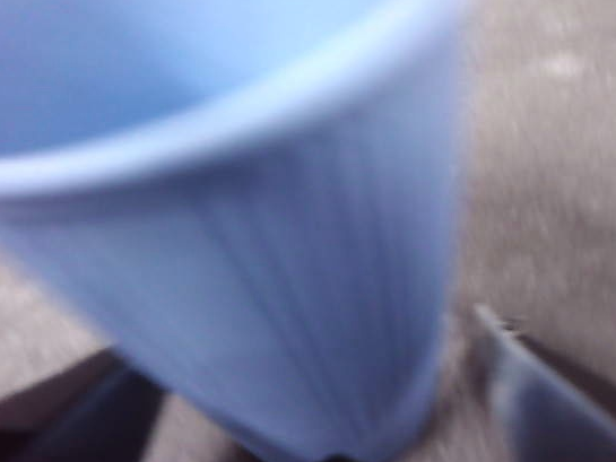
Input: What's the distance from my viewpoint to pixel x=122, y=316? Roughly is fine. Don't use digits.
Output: three inches
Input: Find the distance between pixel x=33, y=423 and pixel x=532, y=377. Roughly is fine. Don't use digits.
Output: three inches
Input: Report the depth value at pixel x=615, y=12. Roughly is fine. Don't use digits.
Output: ten inches
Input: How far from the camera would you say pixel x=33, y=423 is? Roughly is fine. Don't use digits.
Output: three inches
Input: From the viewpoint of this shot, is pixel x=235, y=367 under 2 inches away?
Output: no
